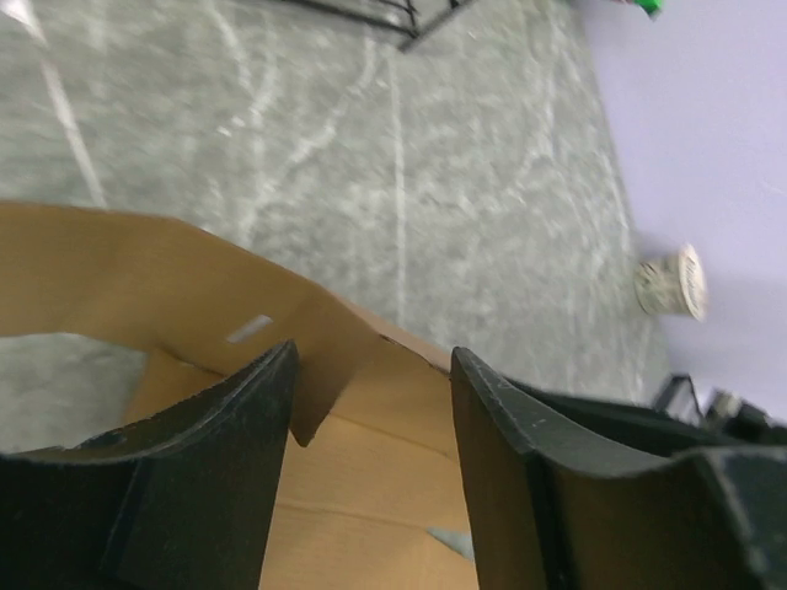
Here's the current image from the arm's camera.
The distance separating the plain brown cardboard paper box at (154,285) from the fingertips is 3.5 inches.
